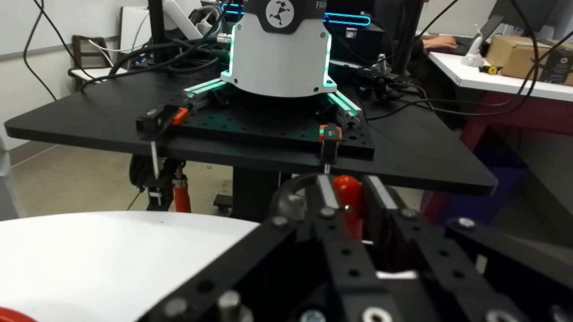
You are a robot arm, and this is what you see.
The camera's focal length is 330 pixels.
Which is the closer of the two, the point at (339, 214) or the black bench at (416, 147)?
the point at (339, 214)

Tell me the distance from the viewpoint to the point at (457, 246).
approximately 102 millimetres

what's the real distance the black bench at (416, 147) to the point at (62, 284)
approximately 419 millimetres

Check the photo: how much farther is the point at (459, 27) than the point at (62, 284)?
approximately 1892 millimetres

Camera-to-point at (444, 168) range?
approximately 392 millimetres

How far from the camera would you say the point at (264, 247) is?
approximately 104 millimetres

